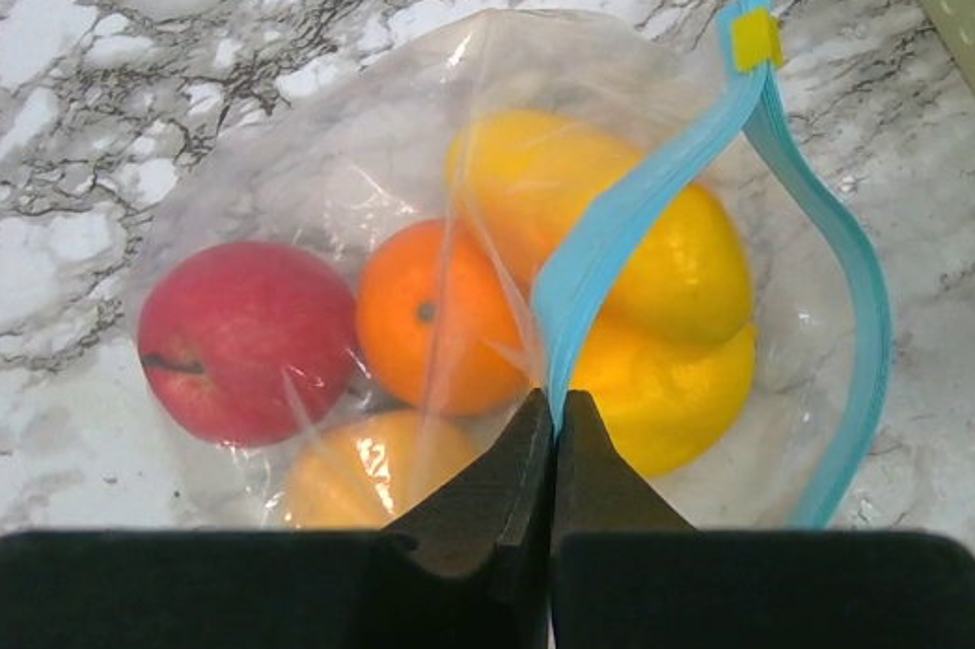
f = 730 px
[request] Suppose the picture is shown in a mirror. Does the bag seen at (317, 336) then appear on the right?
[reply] yes
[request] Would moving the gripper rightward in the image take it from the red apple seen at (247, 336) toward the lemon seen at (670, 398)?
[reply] yes
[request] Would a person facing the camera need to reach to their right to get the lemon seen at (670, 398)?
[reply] no
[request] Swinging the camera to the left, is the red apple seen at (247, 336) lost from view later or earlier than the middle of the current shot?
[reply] later
